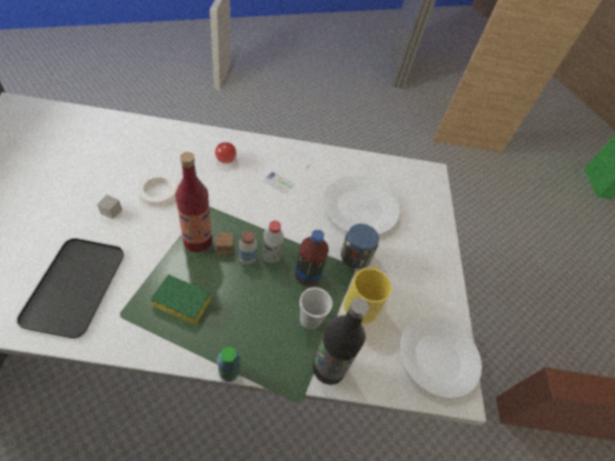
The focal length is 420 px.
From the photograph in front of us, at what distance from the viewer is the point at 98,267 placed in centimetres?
102.1

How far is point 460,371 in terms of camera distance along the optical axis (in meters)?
0.983

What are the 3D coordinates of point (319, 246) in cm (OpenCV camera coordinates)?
(2.8, 3.5, 96.4)

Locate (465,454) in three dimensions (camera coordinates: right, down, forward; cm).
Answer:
(59.6, 84.7, 163.3)

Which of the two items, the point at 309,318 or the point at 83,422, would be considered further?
the point at 83,422

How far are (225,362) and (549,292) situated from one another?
6.199 ft

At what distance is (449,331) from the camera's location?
1033 millimetres

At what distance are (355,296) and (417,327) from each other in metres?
0.188

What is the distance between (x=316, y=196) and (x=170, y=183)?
0.420 m

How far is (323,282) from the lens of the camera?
1.081 m

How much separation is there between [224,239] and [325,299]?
11.93 inches

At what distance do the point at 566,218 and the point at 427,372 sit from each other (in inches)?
77.85

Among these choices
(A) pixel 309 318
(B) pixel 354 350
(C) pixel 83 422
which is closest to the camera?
(B) pixel 354 350

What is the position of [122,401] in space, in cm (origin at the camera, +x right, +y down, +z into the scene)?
(-68.9, 63.8, 158.0)

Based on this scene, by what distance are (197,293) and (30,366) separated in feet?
3.573

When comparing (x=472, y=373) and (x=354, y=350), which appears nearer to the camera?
(x=354, y=350)

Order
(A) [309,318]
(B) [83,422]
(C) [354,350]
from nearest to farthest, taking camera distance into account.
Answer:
(C) [354,350] → (A) [309,318] → (B) [83,422]

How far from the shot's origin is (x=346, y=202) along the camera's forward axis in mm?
1252

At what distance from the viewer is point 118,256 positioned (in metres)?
1.046

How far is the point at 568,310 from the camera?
82.32 inches

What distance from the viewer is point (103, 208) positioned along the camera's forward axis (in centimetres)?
108.5

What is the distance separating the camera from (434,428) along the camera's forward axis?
5.496 feet
